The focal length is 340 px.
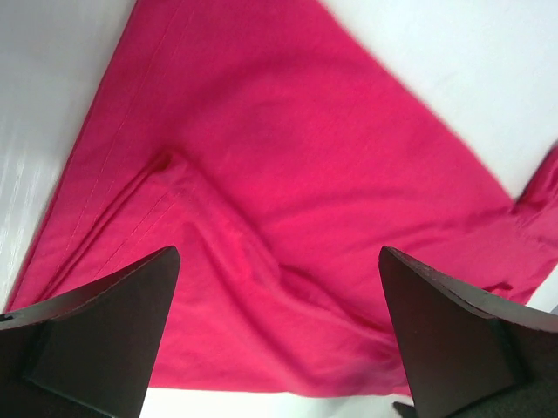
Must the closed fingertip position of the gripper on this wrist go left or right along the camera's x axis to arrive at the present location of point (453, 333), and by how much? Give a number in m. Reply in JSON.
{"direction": "right", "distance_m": 0.045}

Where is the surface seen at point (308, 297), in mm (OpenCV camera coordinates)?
(23, 68, 279)

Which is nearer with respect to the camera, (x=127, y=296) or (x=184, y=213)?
(x=127, y=296)

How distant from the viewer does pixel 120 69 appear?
5.52 inches

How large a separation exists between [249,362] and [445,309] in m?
0.241

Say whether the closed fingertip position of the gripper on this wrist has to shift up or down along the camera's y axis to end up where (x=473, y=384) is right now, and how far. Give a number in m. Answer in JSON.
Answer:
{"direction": "down", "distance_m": 0.022}

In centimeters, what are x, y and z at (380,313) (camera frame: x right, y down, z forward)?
(10.4, 10.3, 35.3)

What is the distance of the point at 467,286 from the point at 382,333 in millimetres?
292

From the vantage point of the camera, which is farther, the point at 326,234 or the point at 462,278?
the point at 462,278

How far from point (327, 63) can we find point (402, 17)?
0.157 feet

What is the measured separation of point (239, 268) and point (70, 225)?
103mm

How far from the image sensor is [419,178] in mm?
259

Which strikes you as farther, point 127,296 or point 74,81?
point 74,81

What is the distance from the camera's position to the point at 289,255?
0.248m

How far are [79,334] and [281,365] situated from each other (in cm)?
26.1

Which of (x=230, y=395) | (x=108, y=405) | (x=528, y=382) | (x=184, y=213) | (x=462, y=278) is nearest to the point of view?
(x=528, y=382)

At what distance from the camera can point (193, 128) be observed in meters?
0.168

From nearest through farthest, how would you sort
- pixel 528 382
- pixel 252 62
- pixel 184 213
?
pixel 528 382, pixel 252 62, pixel 184 213

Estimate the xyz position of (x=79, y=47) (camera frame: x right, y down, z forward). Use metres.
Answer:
(-0.078, -0.065, 0.131)

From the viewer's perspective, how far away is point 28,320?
72mm

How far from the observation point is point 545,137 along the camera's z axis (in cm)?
29.6

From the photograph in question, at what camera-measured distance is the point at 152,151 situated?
0.166 meters

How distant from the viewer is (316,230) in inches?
9.62

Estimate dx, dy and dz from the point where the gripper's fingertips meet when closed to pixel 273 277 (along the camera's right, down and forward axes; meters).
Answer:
(-0.004, 0.028, 0.098)

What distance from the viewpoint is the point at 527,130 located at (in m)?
0.280

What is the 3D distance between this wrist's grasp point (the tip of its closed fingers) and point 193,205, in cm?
6.7

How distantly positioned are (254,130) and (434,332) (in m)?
0.129
